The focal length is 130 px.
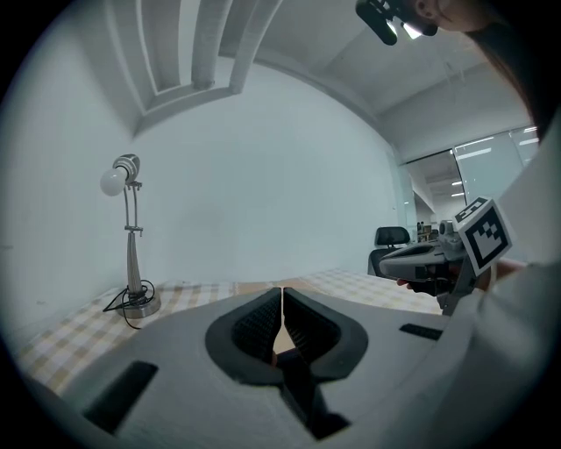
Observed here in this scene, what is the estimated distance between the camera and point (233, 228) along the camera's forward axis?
0.573 m

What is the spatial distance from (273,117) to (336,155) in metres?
0.533

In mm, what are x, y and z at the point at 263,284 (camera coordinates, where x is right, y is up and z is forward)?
(-76, -280, 568)

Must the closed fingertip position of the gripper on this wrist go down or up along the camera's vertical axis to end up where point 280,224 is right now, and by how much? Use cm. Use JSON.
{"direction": "up", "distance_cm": 4.9}

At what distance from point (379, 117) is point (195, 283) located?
3.685 metres

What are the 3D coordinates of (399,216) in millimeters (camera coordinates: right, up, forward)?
(1556, 93, 1376)

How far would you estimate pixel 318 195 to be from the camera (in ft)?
2.600

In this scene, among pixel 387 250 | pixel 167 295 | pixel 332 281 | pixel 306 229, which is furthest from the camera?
pixel 387 250

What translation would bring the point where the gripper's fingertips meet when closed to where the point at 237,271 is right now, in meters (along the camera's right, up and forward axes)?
(-0.199, -0.166, 0.455)

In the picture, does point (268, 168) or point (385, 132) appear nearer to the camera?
point (268, 168)

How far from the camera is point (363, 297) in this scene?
0.395 meters

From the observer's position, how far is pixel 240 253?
0.577 m

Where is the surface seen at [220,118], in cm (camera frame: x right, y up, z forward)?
(-32.4, 57.0, 57.2)

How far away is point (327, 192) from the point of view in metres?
0.826

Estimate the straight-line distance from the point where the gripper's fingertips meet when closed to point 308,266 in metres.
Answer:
0.656

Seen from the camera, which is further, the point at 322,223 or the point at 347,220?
the point at 347,220

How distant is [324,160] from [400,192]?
1505 mm

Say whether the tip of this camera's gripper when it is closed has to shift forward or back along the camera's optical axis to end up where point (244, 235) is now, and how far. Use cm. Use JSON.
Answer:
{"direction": "forward", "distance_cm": 48.0}

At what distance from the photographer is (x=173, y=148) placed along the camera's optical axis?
18.65 inches

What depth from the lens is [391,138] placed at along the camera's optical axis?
174.9cm

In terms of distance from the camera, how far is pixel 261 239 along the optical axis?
2.040 feet

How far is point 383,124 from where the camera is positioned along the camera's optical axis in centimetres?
183.9

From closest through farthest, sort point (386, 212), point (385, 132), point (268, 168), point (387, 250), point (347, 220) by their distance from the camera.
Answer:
point (268, 168) → point (347, 220) → point (387, 250) → point (386, 212) → point (385, 132)

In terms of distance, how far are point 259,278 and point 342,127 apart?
140.9 centimetres

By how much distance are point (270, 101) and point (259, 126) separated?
286mm

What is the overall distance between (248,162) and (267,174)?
0.375 ft

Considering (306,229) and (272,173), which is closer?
(272,173)
